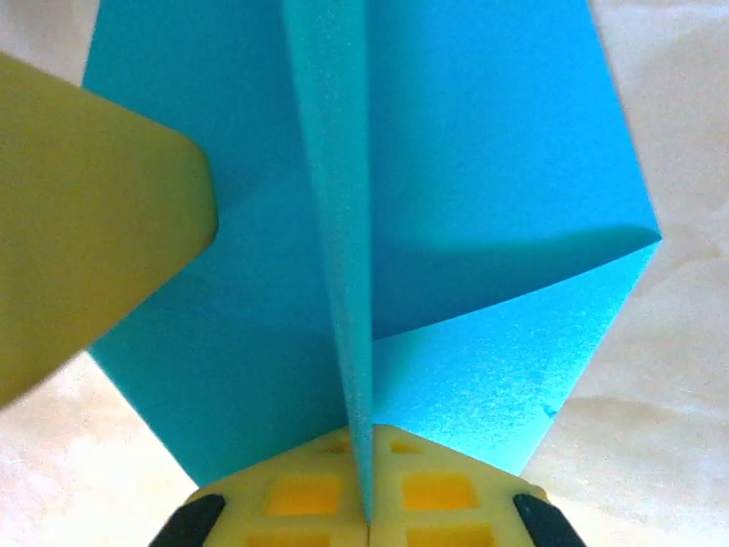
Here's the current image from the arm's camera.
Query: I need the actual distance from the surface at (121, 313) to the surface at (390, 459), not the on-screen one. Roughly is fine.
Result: A string stretched from the surface at (121, 313) to the surface at (390, 459) would measure 5 centimeters.
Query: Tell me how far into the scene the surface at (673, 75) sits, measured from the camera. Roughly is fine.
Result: From the look of it, the surface at (673, 75) is 7 centimeters from the camera.
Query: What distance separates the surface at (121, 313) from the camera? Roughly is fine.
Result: From where the picture was taken, the surface at (121, 313) is about 5 centimeters away.
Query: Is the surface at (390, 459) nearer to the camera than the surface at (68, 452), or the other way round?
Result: Weighing the surface at (68, 452) against the surface at (390, 459) for camera distance, the nearer is the surface at (390, 459).
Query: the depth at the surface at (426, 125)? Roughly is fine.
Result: The surface at (426, 125) sits 8 centimeters from the camera.
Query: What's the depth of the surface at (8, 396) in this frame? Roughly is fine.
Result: The camera sees the surface at (8, 396) at a depth of 4 centimeters.
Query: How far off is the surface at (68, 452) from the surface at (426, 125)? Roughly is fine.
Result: The surface at (426, 125) and the surface at (68, 452) are 14 centimeters apart.
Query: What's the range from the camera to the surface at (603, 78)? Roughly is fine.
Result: The surface at (603, 78) has a depth from the camera of 7 centimeters.
